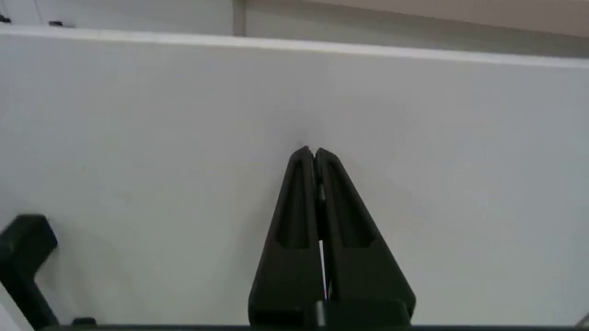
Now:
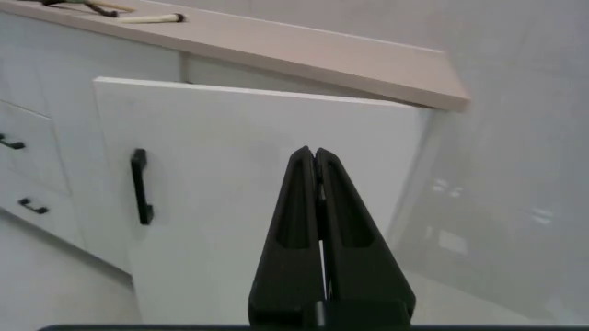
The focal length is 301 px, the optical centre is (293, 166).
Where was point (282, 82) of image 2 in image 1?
[403, 25]
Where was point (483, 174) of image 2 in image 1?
out of view
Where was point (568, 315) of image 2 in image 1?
out of view
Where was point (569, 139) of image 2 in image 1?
out of view
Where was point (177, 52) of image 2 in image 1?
out of view
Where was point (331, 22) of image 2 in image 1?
out of view
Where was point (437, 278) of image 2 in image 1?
out of view
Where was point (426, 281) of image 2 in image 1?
out of view
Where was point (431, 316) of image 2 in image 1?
out of view
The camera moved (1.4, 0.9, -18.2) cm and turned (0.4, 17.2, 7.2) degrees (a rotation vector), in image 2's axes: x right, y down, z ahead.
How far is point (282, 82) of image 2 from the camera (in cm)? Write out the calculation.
Match in image 1: (403, 25)
Lens distortion: small
Corrected for the turn = (403, 25) rotated by (-0.4, -17.2, -7.2) degrees = (291, 28)
Shift in y = 28 − 82 = -54 px
Pixels from centre = 28 − 166 = -138 px
Depth = (focal length × move down − pixels from centre × move ahead) ÷ shift = (301 × 0.9 − (-138) × (-18.2)) ÷ (-54) = (270.9 − 2511.6) ÷ (-54) = -2240.7 ÷ (-54) = 41.5 cm
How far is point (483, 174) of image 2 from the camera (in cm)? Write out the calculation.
Match in image 1: out of view, so can't triangulate
Depth by eye ≈ 87.5 cm
